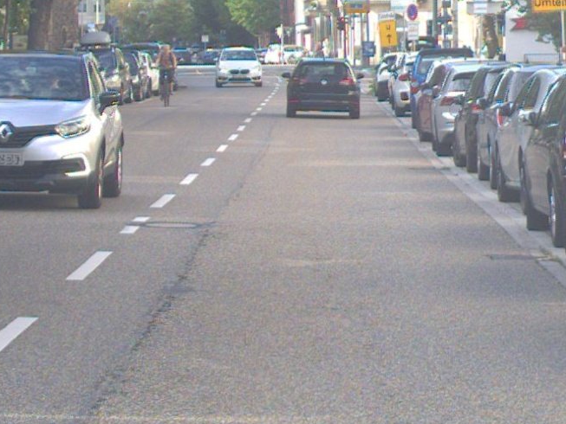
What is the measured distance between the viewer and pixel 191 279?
20.2 metres

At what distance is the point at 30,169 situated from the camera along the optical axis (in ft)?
96.7

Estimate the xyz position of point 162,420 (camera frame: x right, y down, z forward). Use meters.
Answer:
(-0.50, 0.86, 12.45)

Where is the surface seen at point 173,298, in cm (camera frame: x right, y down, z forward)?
(-68, 54, 1865)

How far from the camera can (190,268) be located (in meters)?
21.1

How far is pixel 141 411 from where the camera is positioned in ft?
42.2

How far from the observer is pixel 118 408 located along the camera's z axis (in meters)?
13.0

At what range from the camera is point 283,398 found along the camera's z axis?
13.3 meters

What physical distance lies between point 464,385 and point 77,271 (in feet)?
23.7

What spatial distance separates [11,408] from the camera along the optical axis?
1272 centimetres

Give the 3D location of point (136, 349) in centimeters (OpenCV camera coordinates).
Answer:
(-76, 71, 1550)

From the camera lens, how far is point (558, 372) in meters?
14.5

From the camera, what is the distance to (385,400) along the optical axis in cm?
1314
